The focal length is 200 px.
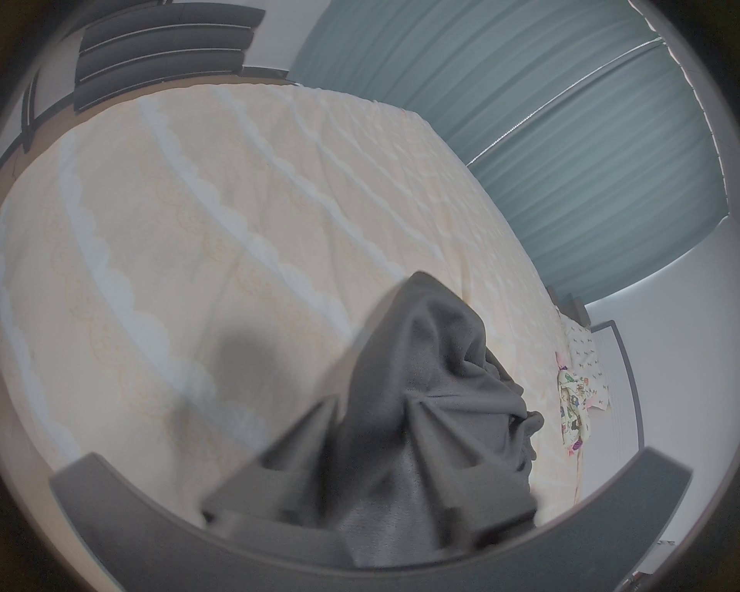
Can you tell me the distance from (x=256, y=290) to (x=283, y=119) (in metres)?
0.197

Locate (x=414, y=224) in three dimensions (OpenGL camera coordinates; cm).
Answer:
(5.4, 8.3, -22.4)

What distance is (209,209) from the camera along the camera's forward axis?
9.4cm

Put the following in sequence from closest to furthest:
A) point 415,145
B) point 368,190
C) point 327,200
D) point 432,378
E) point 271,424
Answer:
point 271,424
point 432,378
point 327,200
point 368,190
point 415,145

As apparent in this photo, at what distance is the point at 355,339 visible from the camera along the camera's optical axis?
0.121 meters

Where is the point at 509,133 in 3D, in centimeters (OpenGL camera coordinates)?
(91.8, 106.0, -89.8)

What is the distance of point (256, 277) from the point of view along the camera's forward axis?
100 millimetres

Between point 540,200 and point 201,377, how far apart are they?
180.6cm

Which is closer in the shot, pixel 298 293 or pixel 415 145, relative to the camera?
pixel 298 293

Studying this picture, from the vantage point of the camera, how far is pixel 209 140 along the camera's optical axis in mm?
103

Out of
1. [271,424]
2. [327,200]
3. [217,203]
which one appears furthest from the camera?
[327,200]

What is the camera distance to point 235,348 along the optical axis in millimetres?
81

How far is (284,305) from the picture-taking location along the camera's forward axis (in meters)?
0.104

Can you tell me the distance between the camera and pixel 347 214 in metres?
0.163

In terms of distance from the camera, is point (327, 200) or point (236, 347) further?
point (327, 200)

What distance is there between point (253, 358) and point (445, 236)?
10.58 inches

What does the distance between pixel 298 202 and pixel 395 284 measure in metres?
0.099

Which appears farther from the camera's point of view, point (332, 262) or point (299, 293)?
point (332, 262)

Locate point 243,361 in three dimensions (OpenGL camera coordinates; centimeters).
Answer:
(-5.8, -3.0, -8.1)

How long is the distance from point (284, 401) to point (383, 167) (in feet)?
0.929

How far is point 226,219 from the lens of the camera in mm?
99

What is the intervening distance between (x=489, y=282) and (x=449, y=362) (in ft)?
0.758

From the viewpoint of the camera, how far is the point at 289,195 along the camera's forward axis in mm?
134
